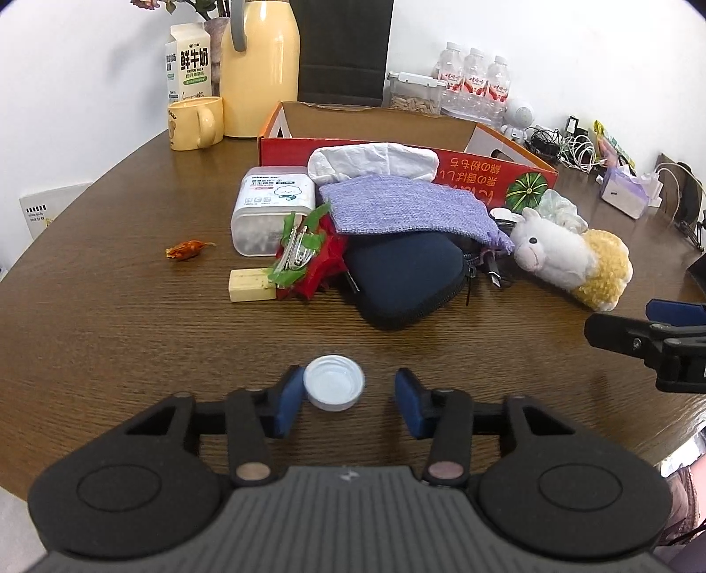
[request] Depth ordering question: the surface at column 429, row 103 in front of the surface at column 255, row 358 relative to the camera? Answer in JSON.
[reply] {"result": false}
[request] Let me check the distance from the surface at column 429, row 103 to the surface at column 392, row 327. I need it in cm. Answer in JSON.
[reply] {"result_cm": 56.8}
[request] Determine whether the surface at column 96, row 363 or the surface at column 496, row 561 is closer to the camera. Answer in JSON.
[reply] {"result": "surface at column 496, row 561"}
